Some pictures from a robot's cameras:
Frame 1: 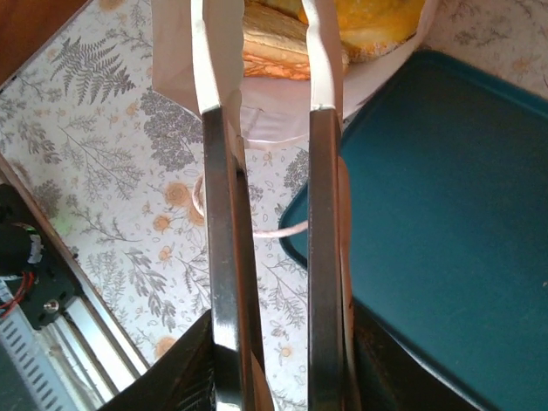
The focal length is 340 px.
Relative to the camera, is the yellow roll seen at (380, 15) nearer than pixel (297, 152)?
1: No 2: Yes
2: Yes
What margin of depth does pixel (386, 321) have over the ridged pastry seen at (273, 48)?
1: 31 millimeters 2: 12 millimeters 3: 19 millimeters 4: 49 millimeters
4: 49 millimeters
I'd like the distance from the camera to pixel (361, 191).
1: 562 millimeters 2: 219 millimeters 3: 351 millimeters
3: 351 millimeters
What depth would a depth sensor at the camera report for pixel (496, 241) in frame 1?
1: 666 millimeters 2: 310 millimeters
2: 310 millimeters
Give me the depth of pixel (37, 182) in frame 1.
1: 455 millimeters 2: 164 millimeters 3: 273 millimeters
1: 455 millimeters
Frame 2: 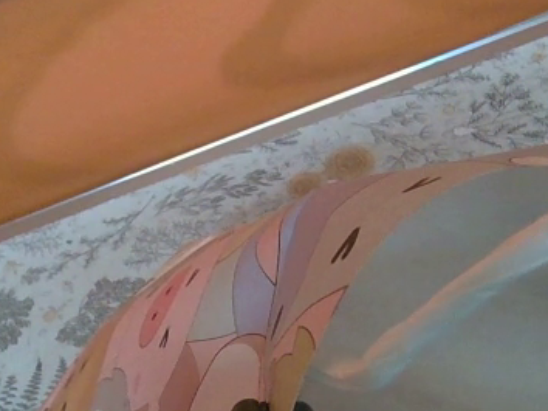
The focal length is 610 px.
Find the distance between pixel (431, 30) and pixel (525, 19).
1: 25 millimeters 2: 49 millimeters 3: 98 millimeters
3: 98 millimeters
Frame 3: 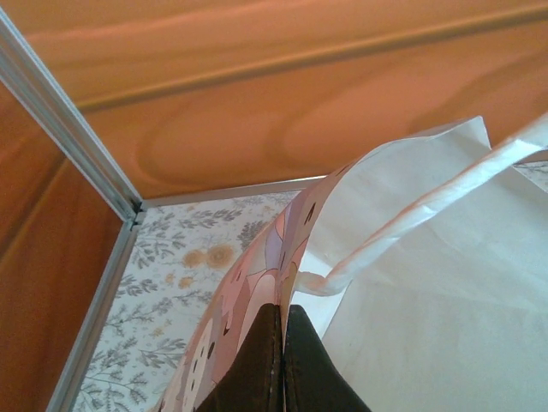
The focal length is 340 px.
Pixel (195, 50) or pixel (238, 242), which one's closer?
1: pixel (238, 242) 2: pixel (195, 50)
2: pixel (195, 50)
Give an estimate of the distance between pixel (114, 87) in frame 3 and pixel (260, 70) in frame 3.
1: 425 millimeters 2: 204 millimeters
2: 204 millimeters
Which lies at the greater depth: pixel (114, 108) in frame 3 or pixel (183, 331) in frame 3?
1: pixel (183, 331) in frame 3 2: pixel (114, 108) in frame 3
2: pixel (114, 108) in frame 3
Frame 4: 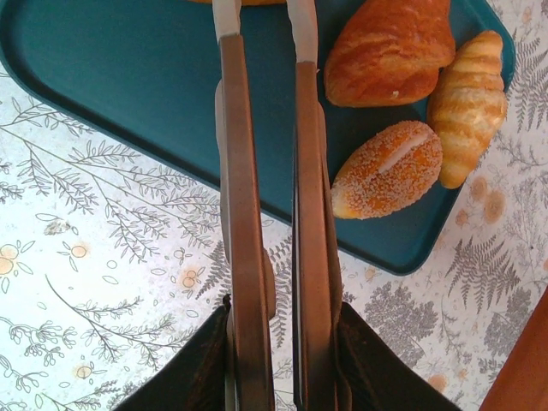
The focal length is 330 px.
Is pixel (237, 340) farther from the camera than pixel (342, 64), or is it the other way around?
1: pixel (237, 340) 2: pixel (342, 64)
2: pixel (342, 64)
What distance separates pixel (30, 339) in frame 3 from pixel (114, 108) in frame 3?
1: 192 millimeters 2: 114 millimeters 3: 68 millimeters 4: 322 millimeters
4: 322 millimeters
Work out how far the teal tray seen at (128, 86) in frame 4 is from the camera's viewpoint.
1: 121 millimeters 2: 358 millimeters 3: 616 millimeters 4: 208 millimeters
4: 208 millimeters
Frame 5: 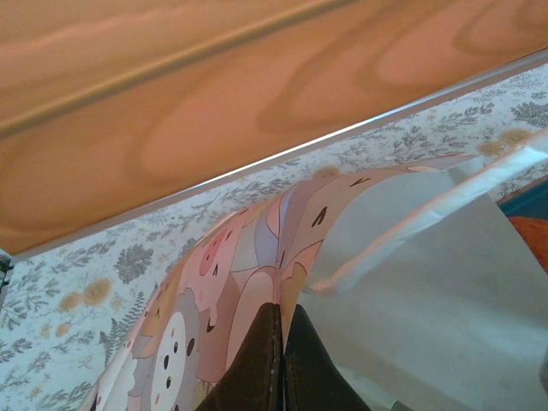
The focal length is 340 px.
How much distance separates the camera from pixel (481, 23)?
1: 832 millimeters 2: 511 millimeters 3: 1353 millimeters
2: 511 millimeters
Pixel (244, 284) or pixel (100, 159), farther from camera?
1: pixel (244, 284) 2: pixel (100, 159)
2: pixel (100, 159)
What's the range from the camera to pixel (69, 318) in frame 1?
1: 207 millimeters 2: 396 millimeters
2: 396 millimeters
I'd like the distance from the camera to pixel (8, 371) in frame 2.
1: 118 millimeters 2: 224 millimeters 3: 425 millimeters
3: 425 millimeters
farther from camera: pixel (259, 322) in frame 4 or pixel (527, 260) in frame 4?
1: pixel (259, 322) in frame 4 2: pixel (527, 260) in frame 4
2: pixel (527, 260) in frame 4
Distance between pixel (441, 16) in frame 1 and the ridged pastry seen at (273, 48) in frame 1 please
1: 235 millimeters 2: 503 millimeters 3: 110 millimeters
1: 235 millimeters
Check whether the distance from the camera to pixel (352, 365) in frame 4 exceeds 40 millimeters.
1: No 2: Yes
2: Yes
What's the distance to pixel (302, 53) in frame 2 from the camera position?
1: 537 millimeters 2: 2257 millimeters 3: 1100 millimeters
1: 537 millimeters
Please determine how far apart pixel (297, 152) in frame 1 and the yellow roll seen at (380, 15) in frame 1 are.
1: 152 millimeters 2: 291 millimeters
1: 152 millimeters
